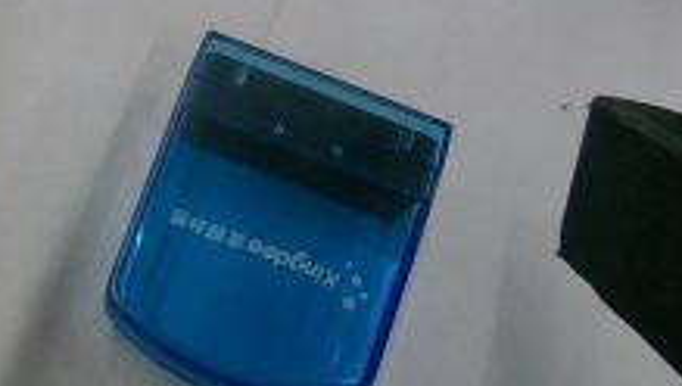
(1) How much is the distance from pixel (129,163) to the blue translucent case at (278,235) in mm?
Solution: Approximately 39 mm.
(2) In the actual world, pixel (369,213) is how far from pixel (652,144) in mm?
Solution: About 50 mm apart.
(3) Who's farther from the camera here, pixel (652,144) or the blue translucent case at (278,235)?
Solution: It would be the blue translucent case at (278,235).
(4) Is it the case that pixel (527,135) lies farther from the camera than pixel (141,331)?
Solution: yes
